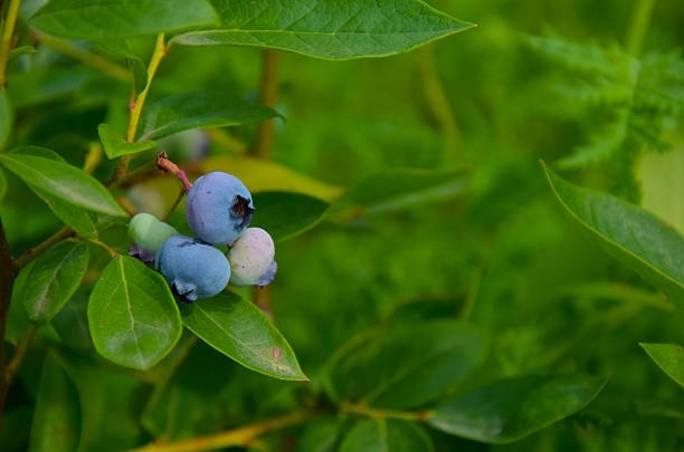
Prompt: width of the thin twig at (141, 102)?
Response: About 0.2 centimetres

Prompt: As seen in the photo, which lies farther from the camera: the cluster of berries or the green leaf at (514, 406)?
Response: The green leaf

Prompt: Does the blueberry at (192, 267) surpass 2.8 centimetres in width? Answer yes or no.
Response: No

Prompt: How wide does the hand have to open to take the cluster of berries?
Response: About 2.4 centimetres

